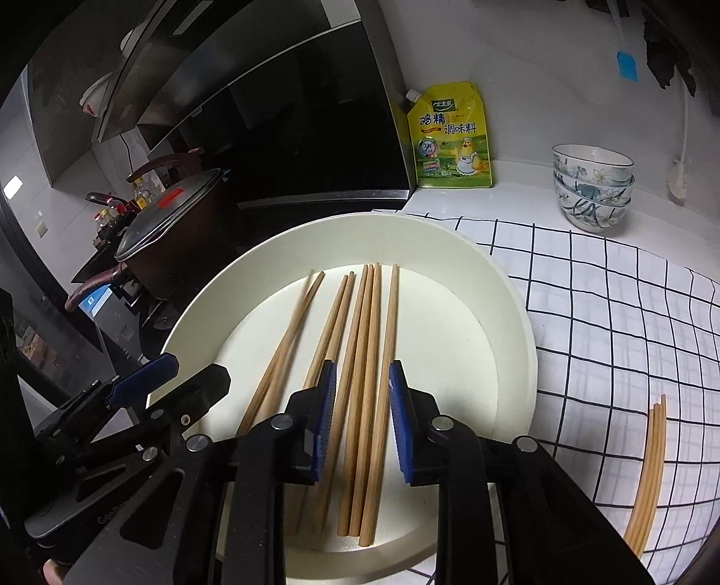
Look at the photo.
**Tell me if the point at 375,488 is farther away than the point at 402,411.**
Yes

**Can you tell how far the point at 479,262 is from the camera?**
18.0 cm

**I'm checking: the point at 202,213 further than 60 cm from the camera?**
No

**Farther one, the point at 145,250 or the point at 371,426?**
The point at 145,250

